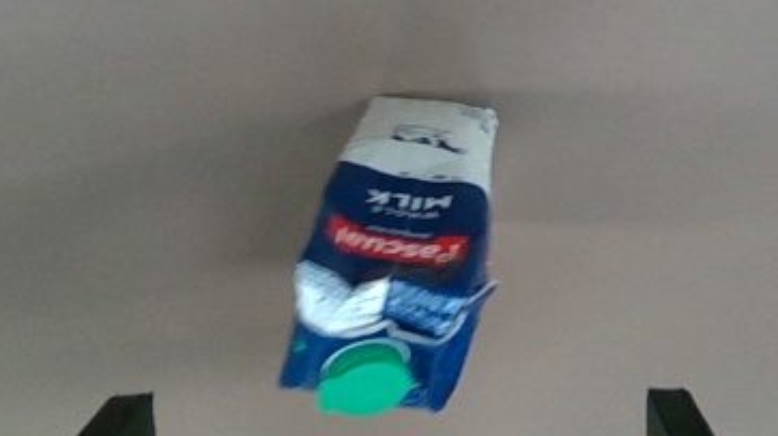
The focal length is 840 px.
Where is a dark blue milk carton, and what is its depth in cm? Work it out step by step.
Location: (392, 275)
Edges: (308, 246), (486, 271)
Apparent size = √((486 − 308)² + (271 − 246)²) = 180 px
Real size ≈ 6.8 cm
Distance = focal length × real size / apparent size = 840 × 6.8 / 180 = 31.7 cm
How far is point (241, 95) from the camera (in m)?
0.485
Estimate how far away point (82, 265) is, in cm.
52.5
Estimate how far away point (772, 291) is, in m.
0.521
